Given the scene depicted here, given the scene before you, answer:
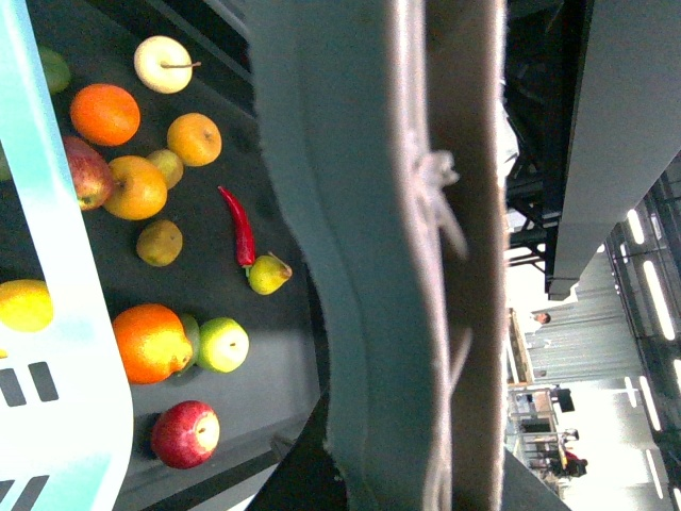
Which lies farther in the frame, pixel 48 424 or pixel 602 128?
pixel 602 128

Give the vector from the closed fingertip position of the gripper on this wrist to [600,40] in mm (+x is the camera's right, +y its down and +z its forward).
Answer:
(151, -155, 155)

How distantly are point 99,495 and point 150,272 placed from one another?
0.421m

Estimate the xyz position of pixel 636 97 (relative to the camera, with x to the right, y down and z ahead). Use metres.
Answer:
(0.223, -0.122, 0.315)

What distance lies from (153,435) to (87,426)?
34.1 cm

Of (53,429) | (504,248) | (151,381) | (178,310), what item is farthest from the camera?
(178,310)

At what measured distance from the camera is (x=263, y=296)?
79.8 cm

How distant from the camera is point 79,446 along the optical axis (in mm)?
212

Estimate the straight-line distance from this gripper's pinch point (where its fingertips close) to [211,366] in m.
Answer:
0.546

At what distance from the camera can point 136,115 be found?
53.5cm

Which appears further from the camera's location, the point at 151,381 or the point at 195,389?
the point at 195,389

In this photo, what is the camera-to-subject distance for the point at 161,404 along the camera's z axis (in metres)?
0.549

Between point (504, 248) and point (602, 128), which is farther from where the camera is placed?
point (602, 128)

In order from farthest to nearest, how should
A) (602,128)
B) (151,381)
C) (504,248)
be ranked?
1. (151,381)
2. (602,128)
3. (504,248)

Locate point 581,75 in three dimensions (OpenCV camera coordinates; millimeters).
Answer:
(171, -131, 297)

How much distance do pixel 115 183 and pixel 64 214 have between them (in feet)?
1.090

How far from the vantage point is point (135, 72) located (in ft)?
2.056

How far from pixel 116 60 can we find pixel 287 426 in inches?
27.15

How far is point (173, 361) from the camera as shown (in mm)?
489

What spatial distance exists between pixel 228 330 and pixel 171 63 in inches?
15.65

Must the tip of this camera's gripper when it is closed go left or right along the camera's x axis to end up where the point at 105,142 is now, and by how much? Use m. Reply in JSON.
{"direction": "left", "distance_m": 0.297}

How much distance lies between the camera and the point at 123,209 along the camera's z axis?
0.516 meters

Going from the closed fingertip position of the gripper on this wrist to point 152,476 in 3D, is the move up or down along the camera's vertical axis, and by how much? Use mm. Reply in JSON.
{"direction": "down", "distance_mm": 244}

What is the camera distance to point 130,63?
621 millimetres

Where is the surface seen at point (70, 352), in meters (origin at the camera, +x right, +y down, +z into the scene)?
(-0.145, 0.050, 0.226)

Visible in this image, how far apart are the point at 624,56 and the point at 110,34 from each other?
636 mm

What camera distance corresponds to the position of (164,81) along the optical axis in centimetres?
62.1
